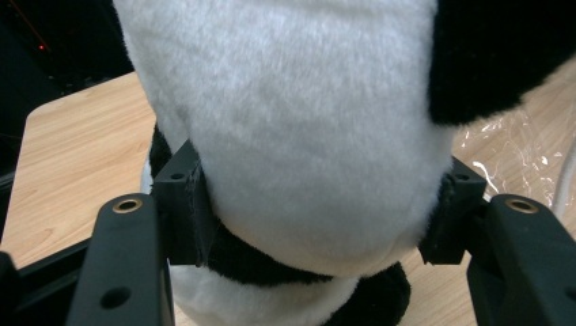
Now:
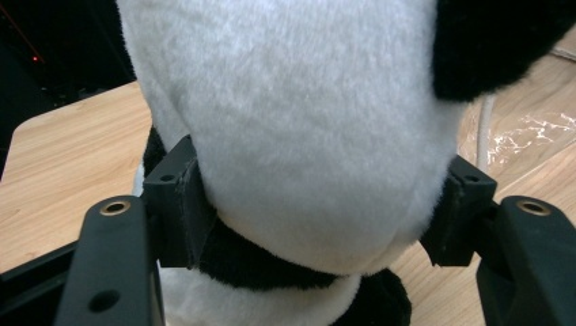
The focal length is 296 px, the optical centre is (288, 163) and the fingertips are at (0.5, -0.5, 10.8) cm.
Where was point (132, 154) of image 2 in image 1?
[140, 138]
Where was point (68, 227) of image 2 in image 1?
[82, 206]
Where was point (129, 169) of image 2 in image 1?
[137, 152]
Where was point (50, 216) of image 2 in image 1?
[66, 196]
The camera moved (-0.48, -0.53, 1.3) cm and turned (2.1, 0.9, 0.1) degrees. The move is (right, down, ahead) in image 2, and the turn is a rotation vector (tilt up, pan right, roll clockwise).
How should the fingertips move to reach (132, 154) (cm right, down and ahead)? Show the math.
In image 1: (140, 138)
Lens distortion: small
With the camera's turn undone = (140, 138) rotated by (-2.1, -0.9, -0.1) degrees = (134, 149)
Disparity in y = 149 − 154 = -5 px, too small to triangulate
Depth by eye ≈ 30.0 cm
Right of the camera = (x − centre x) × depth ÷ focal length = (132 − 288) × 30.0 ÷ 296 = -15.8 cm
Down from the camera = (y − centre y) × depth ÷ focal length = (154 − 163) × 30.0 ÷ 296 = -0.9 cm
From the fingertips = (right, down, depth) − fingertips = (-15.8, -0.9, 30.0) − (0.5, -0.5, 10.8) = (-16.3, -0.4, 19.2) cm
Would closing now pinch that exact spot? no
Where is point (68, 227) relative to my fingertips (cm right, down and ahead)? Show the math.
In image 1: (82, 206)
Lens distortion: small
With the camera's turn undone = (82, 206) rotated by (-2.1, -0.9, -0.1) degrees = (74, 218)
Disparity in y = 218 − 227 = -9 px, too small to triangulate
Depth by eye ≈ 24.0 cm
Right of the camera ≈ -18.0 cm
Down from the camera ≈ 5.3 cm
From the fingertips = (right, down, depth) − fingertips = (-18.0, 5.3, 24.0) − (0.5, -0.5, 10.8) = (-18.5, 5.8, 13.2) cm
Would closing now pinch that exact spot? no
